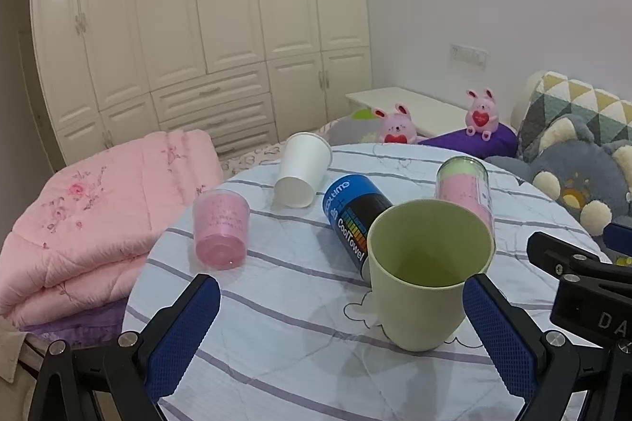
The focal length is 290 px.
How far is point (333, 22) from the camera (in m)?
1.800
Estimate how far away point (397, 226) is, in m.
0.200
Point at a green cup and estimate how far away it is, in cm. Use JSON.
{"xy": [426, 247], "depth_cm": 21.2}
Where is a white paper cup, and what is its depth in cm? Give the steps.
Pixel: (307, 156)
Opposite edges: (280, 164), (323, 177)
Size in pixels = sqrt((323 - 280)^2 + (177 - 164)^2) = 45 px
True size: about 5.7 cm
Depth = focal length * true size / size in pixels = 290 * 5.7 / 45 = 36.7 cm
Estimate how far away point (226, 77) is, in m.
1.680
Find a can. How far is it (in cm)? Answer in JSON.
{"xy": [352, 203], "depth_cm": 28.1}
